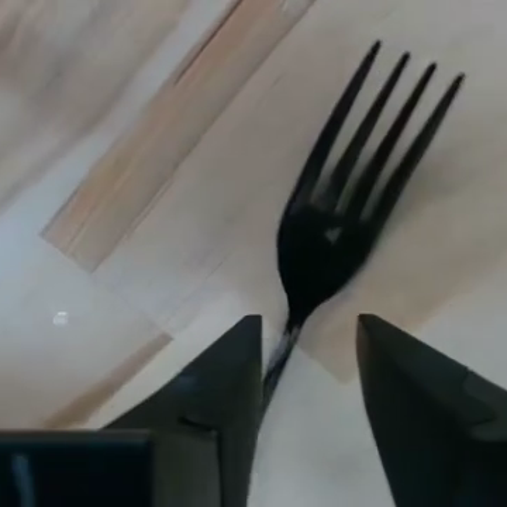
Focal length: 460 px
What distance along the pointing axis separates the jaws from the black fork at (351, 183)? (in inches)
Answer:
0.4
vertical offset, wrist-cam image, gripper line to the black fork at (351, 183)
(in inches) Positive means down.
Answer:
-1.4
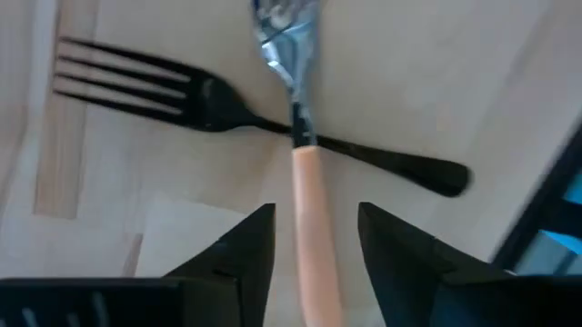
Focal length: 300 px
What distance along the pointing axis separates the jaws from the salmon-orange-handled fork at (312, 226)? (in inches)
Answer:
0.8
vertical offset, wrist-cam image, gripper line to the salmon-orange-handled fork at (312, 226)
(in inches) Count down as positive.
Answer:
+0.6
